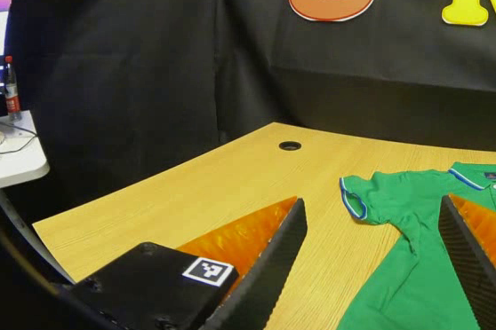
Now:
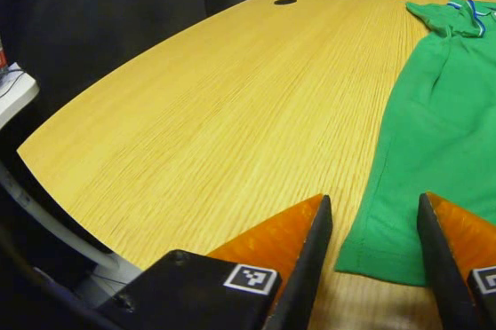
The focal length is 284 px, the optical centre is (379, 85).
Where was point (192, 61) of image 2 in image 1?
[189, 214]
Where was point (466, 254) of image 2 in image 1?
on the gripper
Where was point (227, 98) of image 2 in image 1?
hidden
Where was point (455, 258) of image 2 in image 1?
on the gripper
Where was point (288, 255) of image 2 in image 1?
on the gripper
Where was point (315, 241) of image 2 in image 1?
on the gripper
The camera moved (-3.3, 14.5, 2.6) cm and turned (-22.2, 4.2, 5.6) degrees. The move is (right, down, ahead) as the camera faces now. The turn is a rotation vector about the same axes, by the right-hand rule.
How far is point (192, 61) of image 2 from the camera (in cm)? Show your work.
Same point in image 1: (189, 214)
Lens distortion: too large to triangulate
Estimated depth ≈ 31.3 cm
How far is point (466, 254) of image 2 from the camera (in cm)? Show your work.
Same point in image 1: it moves with the camera, so can't triangulate
Estimated depth ≈ 8.8 cm
